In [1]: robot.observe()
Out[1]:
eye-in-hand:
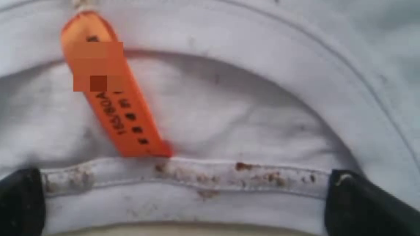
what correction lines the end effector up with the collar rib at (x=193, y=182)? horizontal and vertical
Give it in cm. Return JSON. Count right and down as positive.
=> {"right_cm": 0.1, "down_cm": -0.9}
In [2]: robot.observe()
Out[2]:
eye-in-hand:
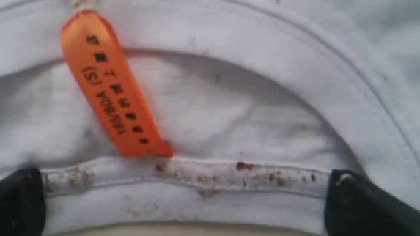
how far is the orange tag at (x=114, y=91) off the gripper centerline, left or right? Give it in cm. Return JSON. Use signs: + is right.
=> {"right_cm": -2.0}
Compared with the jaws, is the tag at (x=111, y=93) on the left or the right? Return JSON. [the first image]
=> {"result": "left"}
